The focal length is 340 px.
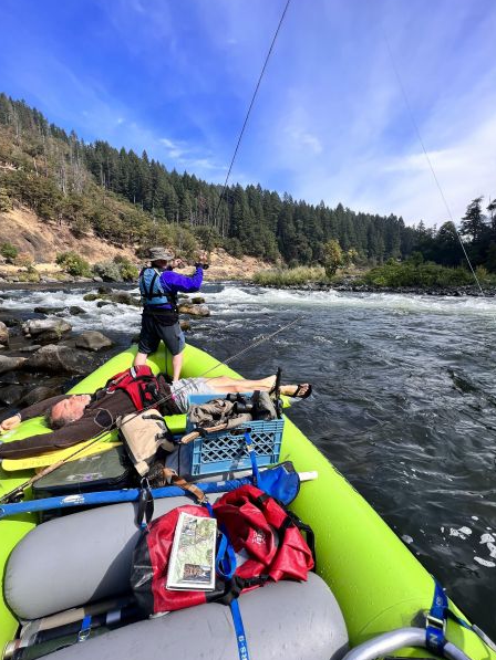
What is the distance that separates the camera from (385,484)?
11.5ft

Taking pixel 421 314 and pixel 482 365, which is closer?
pixel 482 365

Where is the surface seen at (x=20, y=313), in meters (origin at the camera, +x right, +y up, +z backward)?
(-9.33, 0.69, -13.77)

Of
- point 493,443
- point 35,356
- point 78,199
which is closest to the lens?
point 493,443

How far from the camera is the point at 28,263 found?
3631cm

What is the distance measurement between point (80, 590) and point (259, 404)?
5.29ft

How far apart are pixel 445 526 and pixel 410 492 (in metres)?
0.43

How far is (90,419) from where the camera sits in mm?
2963

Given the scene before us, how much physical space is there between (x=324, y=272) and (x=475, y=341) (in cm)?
2930

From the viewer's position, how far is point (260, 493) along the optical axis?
207 centimetres

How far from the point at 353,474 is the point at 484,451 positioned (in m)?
1.72

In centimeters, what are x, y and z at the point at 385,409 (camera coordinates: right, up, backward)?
(208, -120, -521)

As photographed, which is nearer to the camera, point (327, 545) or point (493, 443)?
point (327, 545)

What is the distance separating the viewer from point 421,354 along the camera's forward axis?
8.47 metres

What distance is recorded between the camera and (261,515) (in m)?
1.91

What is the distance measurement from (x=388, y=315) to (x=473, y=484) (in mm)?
12831

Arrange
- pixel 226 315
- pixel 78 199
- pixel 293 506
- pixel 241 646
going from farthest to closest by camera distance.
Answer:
pixel 78 199, pixel 226 315, pixel 293 506, pixel 241 646

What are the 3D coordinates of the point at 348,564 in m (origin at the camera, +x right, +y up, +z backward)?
(0.56, -1.32, -1.96)

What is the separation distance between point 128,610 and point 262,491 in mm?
940

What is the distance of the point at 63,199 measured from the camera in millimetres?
51106

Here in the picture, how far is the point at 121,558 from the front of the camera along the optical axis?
1.91 metres

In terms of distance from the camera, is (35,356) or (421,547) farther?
(35,356)

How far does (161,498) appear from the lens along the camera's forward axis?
7.45 feet
